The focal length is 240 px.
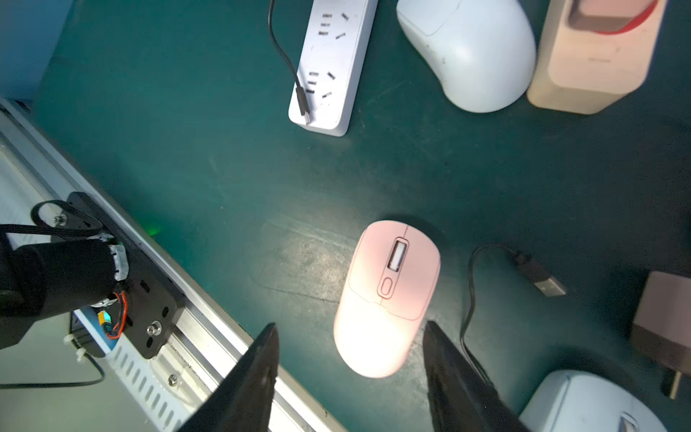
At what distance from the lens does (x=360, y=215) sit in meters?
0.20

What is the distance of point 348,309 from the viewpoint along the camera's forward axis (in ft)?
0.54

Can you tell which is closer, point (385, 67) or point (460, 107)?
point (460, 107)

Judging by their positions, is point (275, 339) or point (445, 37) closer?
point (275, 339)

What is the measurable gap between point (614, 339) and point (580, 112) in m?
0.14

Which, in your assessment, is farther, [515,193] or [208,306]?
[208,306]

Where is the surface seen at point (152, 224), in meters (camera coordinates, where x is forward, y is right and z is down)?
(0.258, -0.205, 0.018)

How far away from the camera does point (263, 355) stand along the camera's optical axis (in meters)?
0.08

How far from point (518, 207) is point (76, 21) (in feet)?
1.77

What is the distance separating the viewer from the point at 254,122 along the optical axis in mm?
231

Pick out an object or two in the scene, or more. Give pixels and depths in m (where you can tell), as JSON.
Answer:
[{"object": "cable-free pink mouse", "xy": [389, 284]}, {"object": "mat", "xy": [186, 149], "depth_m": 0.251}]

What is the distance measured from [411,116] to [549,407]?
0.19 metres

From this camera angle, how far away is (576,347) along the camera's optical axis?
0.16 metres

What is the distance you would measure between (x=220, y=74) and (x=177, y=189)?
11.9 centimetres

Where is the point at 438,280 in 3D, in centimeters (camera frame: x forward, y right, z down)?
(18.1, 7.0, 5.2)

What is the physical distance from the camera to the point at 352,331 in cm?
16.3

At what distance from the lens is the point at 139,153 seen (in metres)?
0.27

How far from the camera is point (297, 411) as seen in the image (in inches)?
8.05
